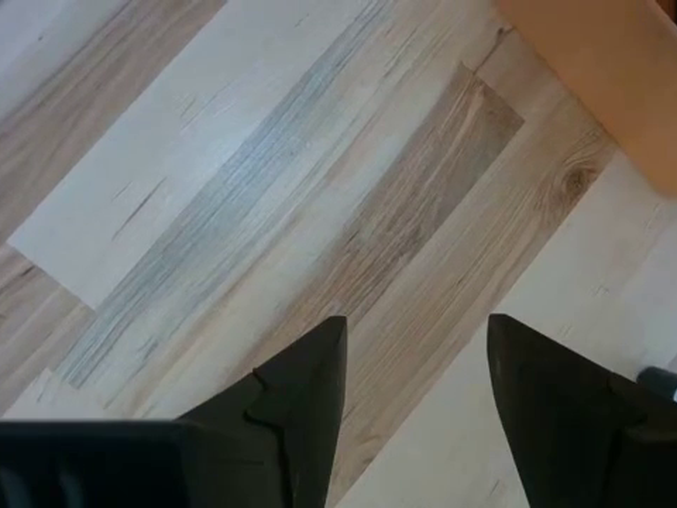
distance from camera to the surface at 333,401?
about 8.9 cm
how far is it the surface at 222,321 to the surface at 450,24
about 16.5 cm
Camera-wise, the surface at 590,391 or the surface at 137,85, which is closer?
the surface at 590,391
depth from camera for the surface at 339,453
about 19.9 cm
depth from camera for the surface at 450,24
about 20.3 cm
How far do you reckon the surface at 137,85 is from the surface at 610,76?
about 19.6 cm
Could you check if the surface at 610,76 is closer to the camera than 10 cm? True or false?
false
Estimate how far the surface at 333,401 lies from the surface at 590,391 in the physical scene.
about 4.6 cm
